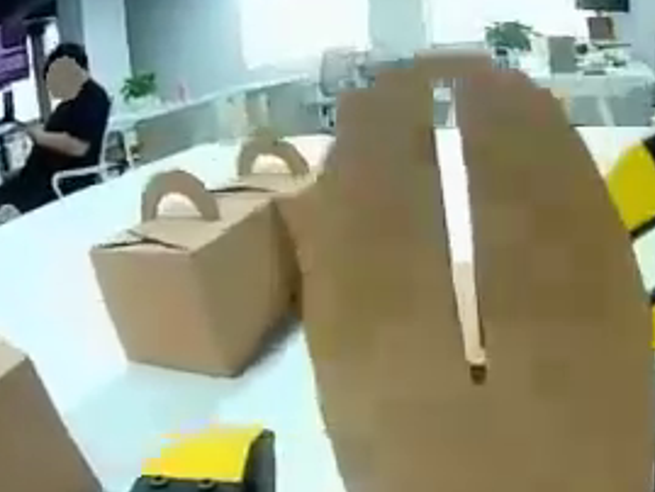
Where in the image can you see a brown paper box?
[473, 337]

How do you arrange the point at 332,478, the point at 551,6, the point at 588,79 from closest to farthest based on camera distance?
the point at 332,478 → the point at 588,79 → the point at 551,6

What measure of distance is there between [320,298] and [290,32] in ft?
17.836

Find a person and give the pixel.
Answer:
[74, 103]

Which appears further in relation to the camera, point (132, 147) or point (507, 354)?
point (132, 147)

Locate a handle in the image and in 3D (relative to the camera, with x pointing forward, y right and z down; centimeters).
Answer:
(149, 193), at (33.8, -12.4, -3.3)

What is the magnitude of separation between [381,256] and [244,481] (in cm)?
5.4

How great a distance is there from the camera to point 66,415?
0.292 metres

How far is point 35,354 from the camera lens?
1.225 feet

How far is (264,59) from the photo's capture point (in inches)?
208.31

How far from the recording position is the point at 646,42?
11.586ft

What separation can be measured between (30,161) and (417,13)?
12.094 feet

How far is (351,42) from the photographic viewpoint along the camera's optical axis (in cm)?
483.4

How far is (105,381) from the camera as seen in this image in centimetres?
32.5

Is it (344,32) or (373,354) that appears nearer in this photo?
(373,354)

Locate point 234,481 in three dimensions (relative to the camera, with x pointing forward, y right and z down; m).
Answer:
(0.095, -0.020, 0.046)

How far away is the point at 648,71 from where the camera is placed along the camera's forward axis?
6.337 ft

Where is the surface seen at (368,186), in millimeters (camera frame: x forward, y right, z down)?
(95, 8, -11)

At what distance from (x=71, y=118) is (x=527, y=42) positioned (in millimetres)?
2638

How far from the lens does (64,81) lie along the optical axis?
89.28 inches
